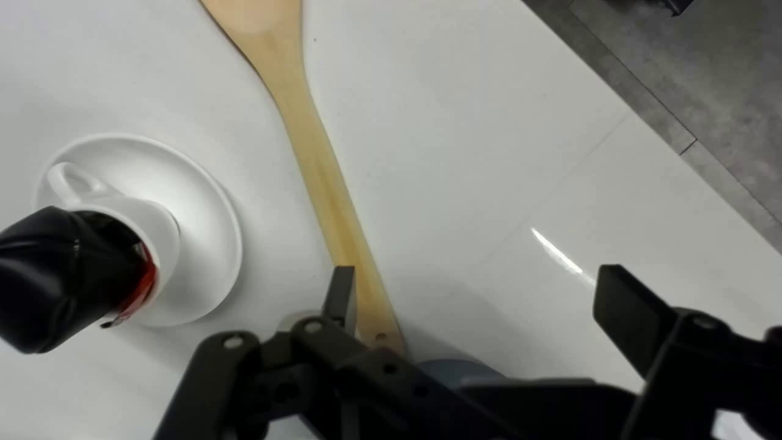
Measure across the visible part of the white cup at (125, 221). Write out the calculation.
Actual size: about 8.2 cm
Edges: (80, 168), (171, 275)
Size in pixels = sqrt((171 - 80)^2 + (275 - 168)^2) = 140 px
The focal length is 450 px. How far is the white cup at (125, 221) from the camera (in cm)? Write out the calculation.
Distance = focal length * actual size / size in pixels = 450 * 8.2 / 140 = 26.4 cm
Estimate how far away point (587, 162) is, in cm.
25.6
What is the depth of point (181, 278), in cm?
29.1
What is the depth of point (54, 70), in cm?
25.0
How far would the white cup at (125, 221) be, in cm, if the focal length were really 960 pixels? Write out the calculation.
Distance = focal length * actual size / size in pixels = 960 * 8.2 / 140 = 56.2 cm
